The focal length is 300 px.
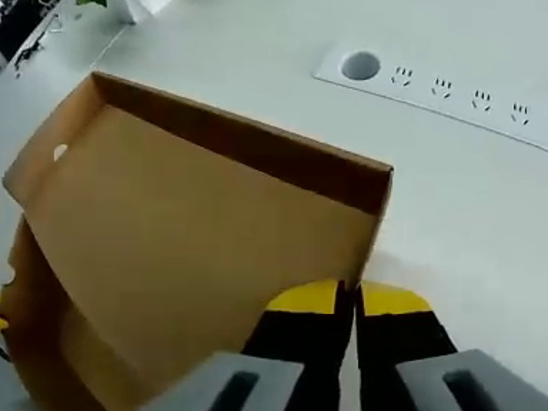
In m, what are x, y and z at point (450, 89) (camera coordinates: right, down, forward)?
(0.166, -0.109, 0.234)

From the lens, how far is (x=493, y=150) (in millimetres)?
203

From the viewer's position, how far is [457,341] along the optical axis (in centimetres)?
17.1

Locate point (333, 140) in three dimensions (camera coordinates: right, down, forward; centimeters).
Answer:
(5.1, -5.7, 25.5)

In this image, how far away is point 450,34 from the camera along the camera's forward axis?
10.06 inches

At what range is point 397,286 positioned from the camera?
0.655ft

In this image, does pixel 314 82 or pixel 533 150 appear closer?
pixel 533 150

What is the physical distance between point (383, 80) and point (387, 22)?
0.331ft

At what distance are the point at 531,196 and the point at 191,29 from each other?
483 mm

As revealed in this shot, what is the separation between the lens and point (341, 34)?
0.298 m

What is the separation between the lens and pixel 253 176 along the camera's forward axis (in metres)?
0.188

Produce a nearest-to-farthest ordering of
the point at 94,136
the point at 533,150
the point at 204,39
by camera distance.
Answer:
the point at 533,150 < the point at 94,136 < the point at 204,39

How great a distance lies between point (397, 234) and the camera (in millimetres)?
211

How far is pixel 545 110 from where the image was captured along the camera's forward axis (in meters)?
0.192

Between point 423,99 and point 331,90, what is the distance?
90 millimetres

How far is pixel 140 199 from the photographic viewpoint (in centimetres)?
20.7

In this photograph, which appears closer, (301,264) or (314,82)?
(301,264)

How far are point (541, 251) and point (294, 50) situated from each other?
0.323 m

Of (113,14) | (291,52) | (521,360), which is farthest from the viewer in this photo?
(113,14)

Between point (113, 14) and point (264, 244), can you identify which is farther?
point (113, 14)

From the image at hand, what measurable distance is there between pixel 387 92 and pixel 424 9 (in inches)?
6.18

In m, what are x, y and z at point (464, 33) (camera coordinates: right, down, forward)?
(0.212, -0.194, 0.250)

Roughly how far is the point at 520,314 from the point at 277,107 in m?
0.285
